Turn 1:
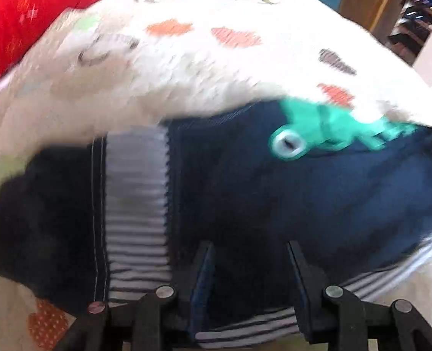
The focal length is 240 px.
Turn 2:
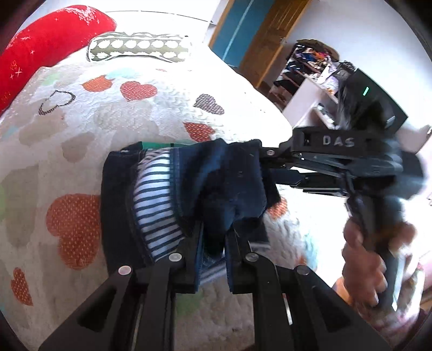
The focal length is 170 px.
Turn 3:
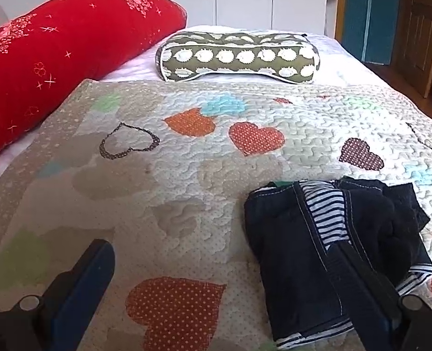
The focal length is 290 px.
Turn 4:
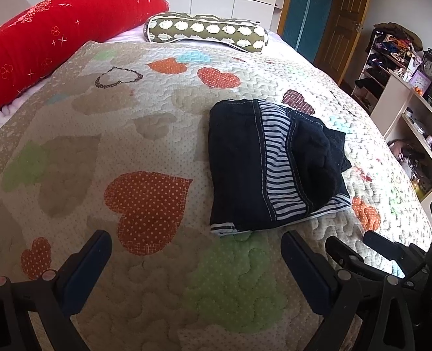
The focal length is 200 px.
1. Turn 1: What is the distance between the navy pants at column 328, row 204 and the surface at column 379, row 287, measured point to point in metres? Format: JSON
{"estimate_m": 0.076}
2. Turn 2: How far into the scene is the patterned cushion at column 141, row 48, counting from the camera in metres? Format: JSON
{"estimate_m": 0.405}
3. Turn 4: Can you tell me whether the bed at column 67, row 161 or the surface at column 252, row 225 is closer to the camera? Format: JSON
{"estimate": "surface at column 252, row 225"}
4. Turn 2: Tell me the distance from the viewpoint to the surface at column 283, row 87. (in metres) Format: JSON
{"estimate_m": 1.863}
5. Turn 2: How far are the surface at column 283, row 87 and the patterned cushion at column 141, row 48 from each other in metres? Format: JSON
{"estimate_m": 2.052}
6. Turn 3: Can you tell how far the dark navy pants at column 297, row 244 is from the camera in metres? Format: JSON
{"estimate_m": 0.238}
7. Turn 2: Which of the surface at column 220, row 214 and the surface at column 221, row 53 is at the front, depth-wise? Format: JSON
{"estimate": "surface at column 220, row 214"}
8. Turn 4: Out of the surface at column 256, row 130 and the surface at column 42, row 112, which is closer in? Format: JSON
{"estimate": "surface at column 256, row 130"}
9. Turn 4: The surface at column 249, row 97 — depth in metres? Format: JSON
{"estimate_m": 0.354}
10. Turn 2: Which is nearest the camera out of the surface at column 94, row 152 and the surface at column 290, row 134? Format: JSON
{"estimate": "surface at column 94, row 152"}
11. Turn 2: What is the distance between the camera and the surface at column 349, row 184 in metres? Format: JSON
{"estimate_m": 0.126}
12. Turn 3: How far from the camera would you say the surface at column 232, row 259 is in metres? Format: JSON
{"estimate_m": 0.277}
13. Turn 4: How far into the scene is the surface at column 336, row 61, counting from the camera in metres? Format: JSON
{"estimate_m": 2.040}
